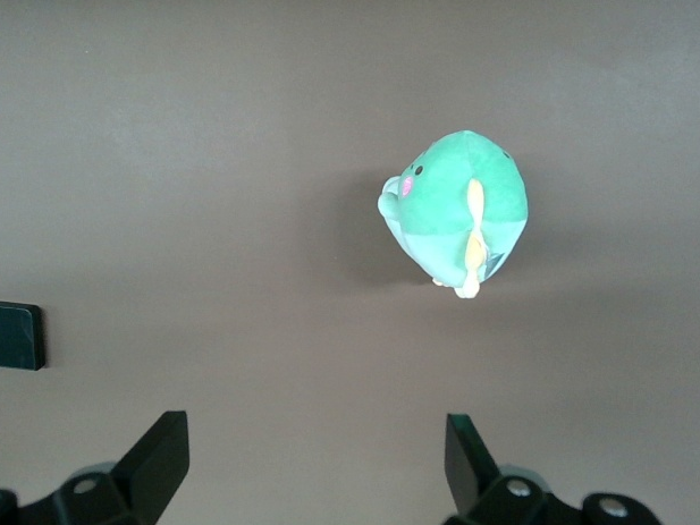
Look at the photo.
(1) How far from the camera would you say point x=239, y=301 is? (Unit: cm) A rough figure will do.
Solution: 54 cm
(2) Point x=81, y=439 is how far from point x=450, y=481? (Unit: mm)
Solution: 620 mm
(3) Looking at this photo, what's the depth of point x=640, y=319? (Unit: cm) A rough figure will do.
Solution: 51 cm
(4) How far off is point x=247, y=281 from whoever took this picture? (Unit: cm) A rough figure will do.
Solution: 53 cm
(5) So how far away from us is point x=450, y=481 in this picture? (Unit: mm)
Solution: 140 mm
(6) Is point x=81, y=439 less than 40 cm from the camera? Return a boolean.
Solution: false
